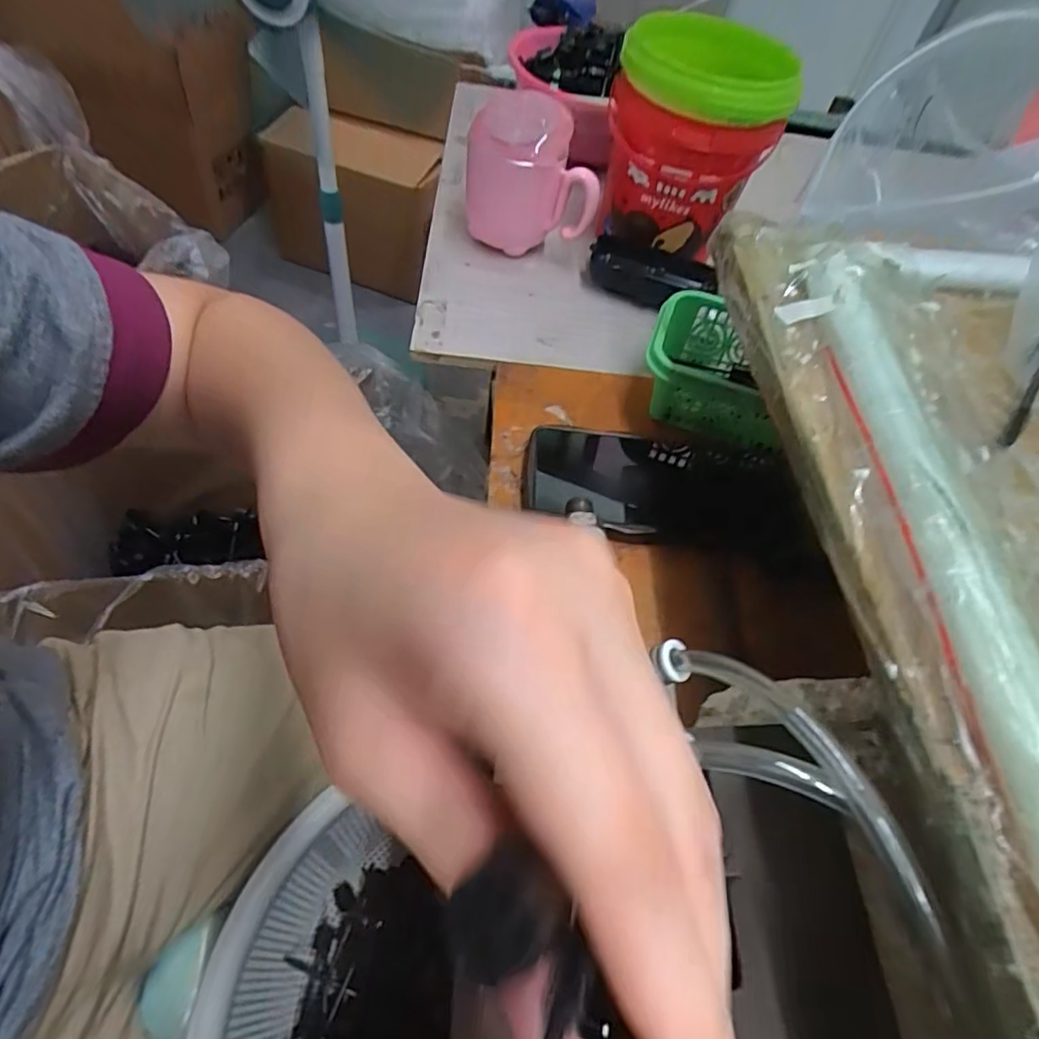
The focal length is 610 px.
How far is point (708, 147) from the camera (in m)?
0.43
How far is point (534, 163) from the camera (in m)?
0.46
